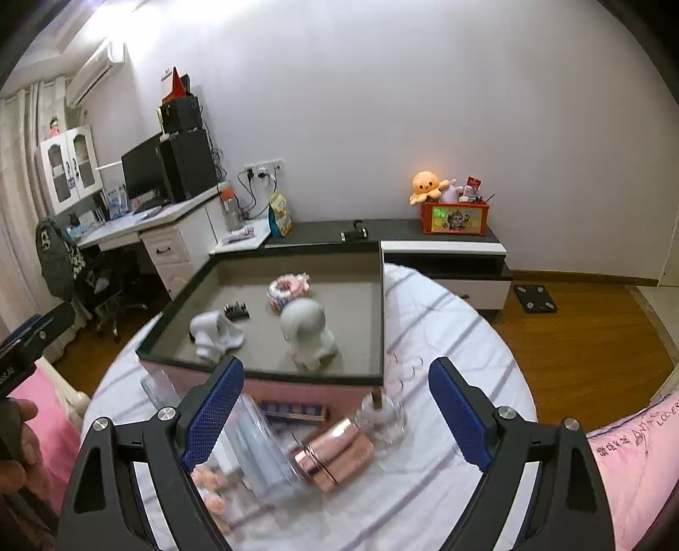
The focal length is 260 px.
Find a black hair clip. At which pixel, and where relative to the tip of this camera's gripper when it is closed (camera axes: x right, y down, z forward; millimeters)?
(237, 310), offset (-137, -9, 218)

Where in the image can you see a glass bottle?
(382, 418)

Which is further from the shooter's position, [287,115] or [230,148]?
[230,148]

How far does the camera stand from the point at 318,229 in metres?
1.38

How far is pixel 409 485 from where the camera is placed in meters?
0.16

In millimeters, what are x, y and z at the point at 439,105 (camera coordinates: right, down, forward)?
(525, -926, 985)

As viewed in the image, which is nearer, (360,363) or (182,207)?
(360,363)

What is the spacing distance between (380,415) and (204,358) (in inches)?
8.25

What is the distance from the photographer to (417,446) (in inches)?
7.28

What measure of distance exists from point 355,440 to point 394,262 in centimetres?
103.6

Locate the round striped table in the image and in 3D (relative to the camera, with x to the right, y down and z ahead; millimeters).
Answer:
(450, 339), at (132, 56, 275)

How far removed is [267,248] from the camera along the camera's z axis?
1.329 feet

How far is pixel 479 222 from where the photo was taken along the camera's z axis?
109.2 centimetres

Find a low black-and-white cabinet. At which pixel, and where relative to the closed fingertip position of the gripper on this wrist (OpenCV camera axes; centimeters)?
(446, 250), offset (47.9, -20.9, 91.8)

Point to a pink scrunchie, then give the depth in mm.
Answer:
(289, 288), 351 mm

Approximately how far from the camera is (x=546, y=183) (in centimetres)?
104.8

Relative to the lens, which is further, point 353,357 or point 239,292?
point 239,292

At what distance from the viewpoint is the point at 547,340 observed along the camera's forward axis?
1.01m

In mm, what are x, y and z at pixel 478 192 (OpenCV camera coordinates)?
(785, -535, 1198)

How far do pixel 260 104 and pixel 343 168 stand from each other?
0.60m

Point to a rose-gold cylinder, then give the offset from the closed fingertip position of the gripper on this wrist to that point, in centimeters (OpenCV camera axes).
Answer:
[335,454], offset (0.0, 8.0, 3.2)

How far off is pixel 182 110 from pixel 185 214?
0.59 metres

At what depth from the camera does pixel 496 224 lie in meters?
1.28
